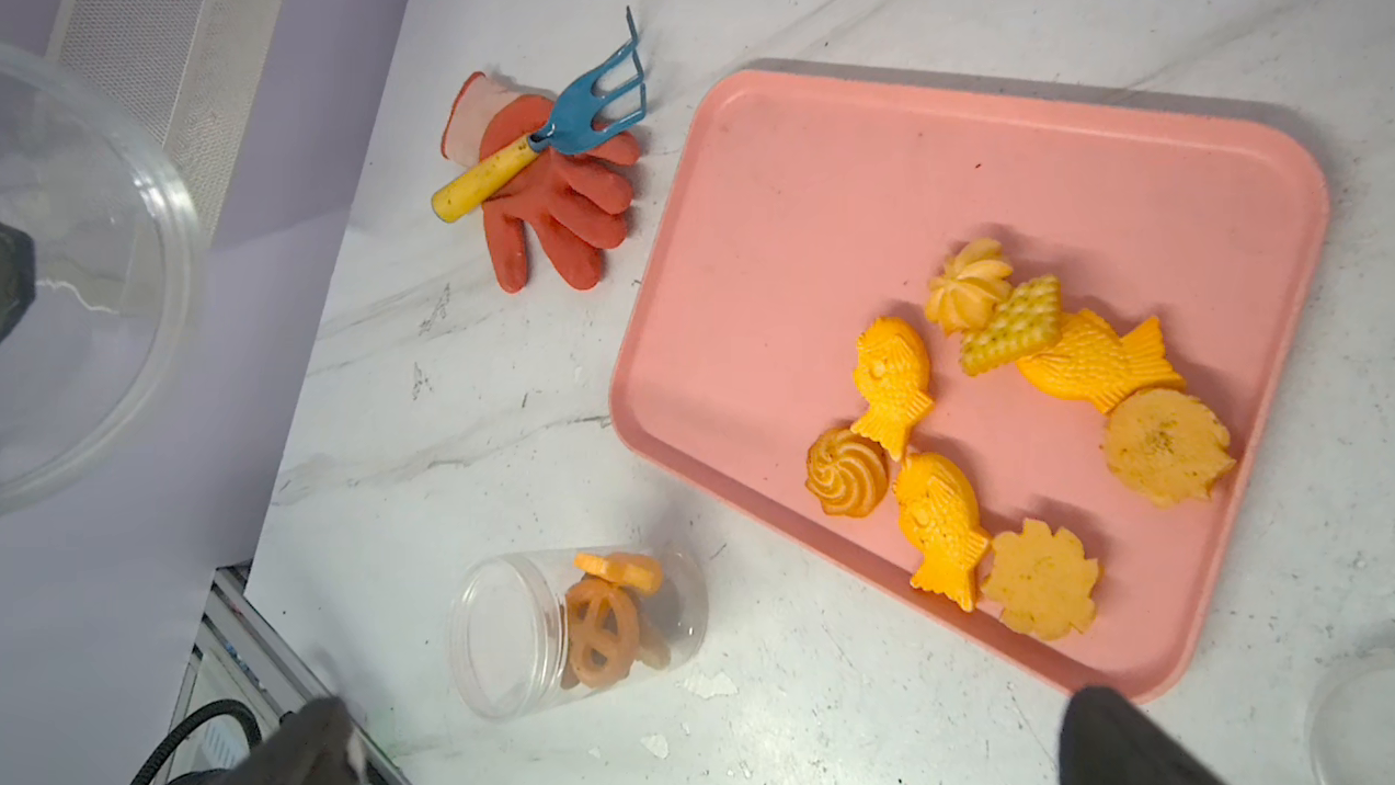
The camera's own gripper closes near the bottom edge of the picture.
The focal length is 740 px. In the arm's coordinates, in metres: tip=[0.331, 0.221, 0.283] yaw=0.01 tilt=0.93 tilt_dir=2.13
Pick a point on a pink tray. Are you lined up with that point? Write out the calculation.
Pink tray: at (835, 188)
Going straight down, the gripper lands at: (1073, 612)
Gap right in the picture ≈ -0.094 m
Gap up in the picture ≈ 0.196 m
Picture right, in the arm's axes = (cos(yaw), sin(yaw)) = (cos(0.01), sin(0.01)) = (1.000, 0.010)
Picture up, in the arm's axes = (-sin(yaw), cos(yaw)) = (-0.010, 1.000)
Move = gap right × picture right + gap up × picture up = -0.094 × (1.000, 0.010) + 0.196 × (-0.010, 1.000) = (-0.096, 0.195) m
Target = tip + move = (0.331, 0.221) + (-0.096, 0.195) = (0.235, 0.416) m
Distance to move = √((-0.096)² + 0.195²) = 0.217 m
Lined up (within 0.02 m)? 0.217 ≥ 0.02, so no
